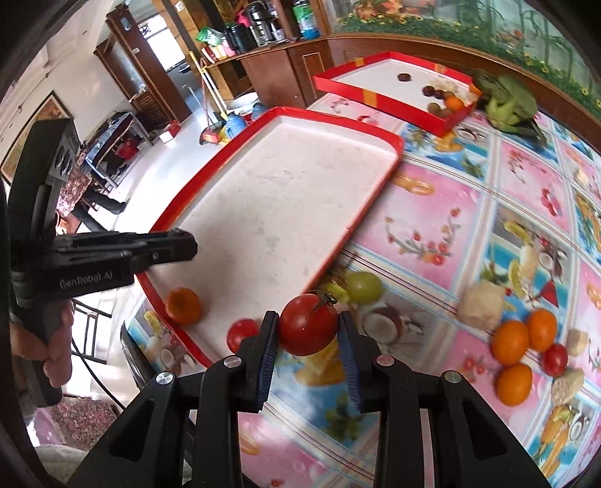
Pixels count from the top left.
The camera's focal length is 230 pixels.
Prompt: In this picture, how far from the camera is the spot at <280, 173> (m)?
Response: 0.263 m.

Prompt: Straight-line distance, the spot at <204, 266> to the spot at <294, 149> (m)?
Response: 0.182 m.

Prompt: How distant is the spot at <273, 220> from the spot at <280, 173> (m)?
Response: 0.069 m.

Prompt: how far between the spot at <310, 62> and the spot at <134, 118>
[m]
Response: 2.803 m.

